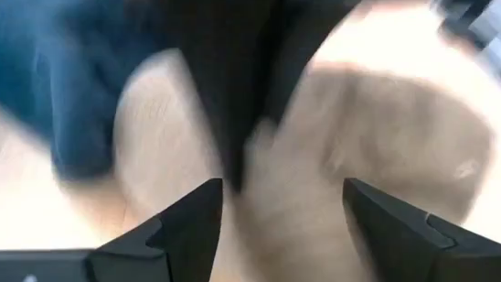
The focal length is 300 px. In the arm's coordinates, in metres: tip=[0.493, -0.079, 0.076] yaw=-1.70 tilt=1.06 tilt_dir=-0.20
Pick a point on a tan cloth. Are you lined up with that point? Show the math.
Tan cloth: pixel (364, 131)
Spot straight below the gripper: (260, 262)
Gap right in the picture ≈ 0.083 m
Gap up in the picture ≈ 0.103 m
Picture right, in the arm's axes = (cos(yaw), sin(yaw)) = (cos(-1.70), sin(-1.70)) = (-0.129, -0.992)
Picture up, in the arm's axes = (-sin(yaw), cos(yaw)) = (0.992, -0.129)
Move = gap right × picture right + gap up × picture up = 0.083 × (-0.129, -0.992) + 0.103 × (0.992, -0.129) = (0.091, -0.096) m
Target = tip + move = (0.493, -0.079) + (0.091, -0.096) = (0.584, -0.175) m
Length of the move = √(0.091² + (-0.096)²) = 0.132 m
Lined up (within 0.02 m)? 0.132 ≥ 0.02, so no
